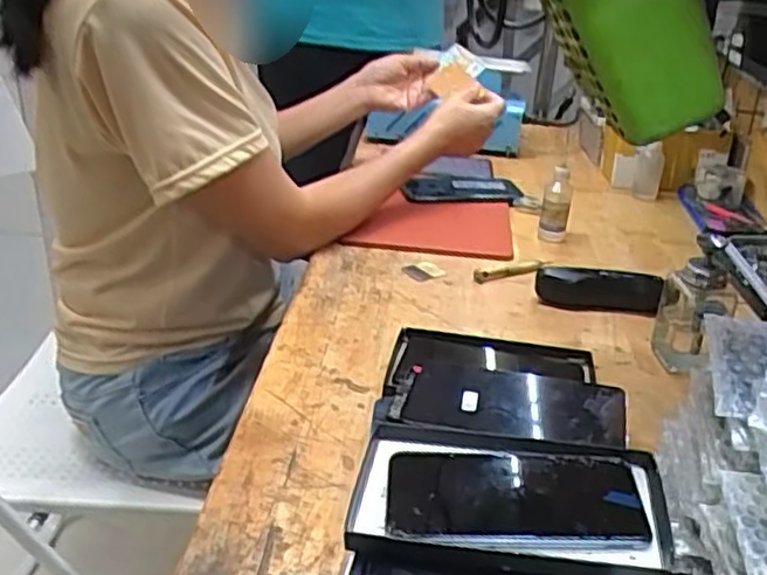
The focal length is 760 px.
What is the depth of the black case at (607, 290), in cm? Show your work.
Endpoints: (534, 285), (662, 294)
True span ≈ 13.3 cm
Apparent span = √((662 − 534)² + (294 − 285)²) = 128 px
Distance = focal length × true span ÷ apparent span = 760 × 13.3 ÷ 128 = 79.0 cm
